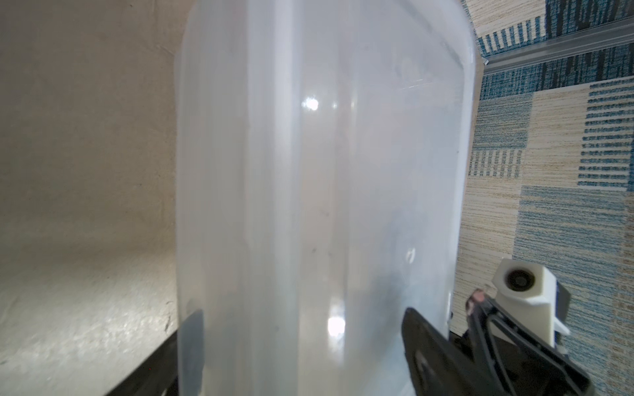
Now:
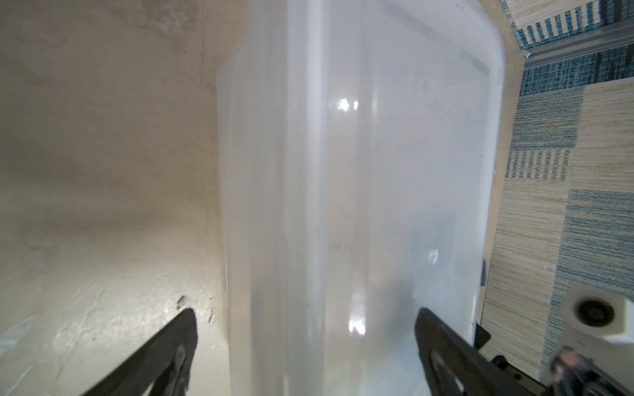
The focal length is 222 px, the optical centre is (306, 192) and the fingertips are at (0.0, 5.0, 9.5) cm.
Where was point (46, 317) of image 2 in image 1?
out of view
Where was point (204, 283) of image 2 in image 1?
[159, 285]
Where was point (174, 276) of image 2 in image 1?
[120, 278]
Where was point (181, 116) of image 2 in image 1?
[126, 82]
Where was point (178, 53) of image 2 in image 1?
[124, 9]
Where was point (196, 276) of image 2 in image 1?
[149, 277]
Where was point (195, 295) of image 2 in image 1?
[148, 299]
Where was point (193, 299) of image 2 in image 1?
[145, 304]
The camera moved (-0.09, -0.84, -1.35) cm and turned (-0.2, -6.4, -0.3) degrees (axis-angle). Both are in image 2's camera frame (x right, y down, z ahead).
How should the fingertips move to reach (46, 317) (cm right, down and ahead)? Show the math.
In image 1: out of view, so can't triangulate
Depth by eye ≈ 10.6 cm
Right of the camera ≈ -12.5 cm
Down from the camera ≈ 5.7 cm
From the fingertips = (right, down, depth) − fingertips = (-12.5, 5.7, 10.6) − (0.0, 5.0, 9.5) = (-12.5, 0.7, 1.1) cm
Is that point where the fingertips would close? no
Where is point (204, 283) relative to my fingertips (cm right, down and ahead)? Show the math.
In image 1: (159, 285)
Lens distortion: small
Without the rotation = (159, 285) rotated by (0.2, 6.4, 0.3) degrees = (192, 278)
Parallax in x = 192 − 204 = -12 px
Pixels from centre = 192 − 306 = -114 px
Depth = (focal length × move right − pixels from centre × move ahead) ÷ parallax = (222 × (-0.09) − (-114) × (-1.35)) ÷ (-12) = (-19.98 − 153.9) ÷ (-12) = -173.88 ÷ (-12) = 14.5 cm
Right of the camera ≈ -6.7 cm
Down from the camera ≈ 5.6 cm
From the fingertips = (right, down, depth) − fingertips = (-6.7, 5.6, 14.5) − (0.0, 5.0, 9.5) = (-6.7, 0.6, 5.0) cm
Is that point where the fingertips would close? no
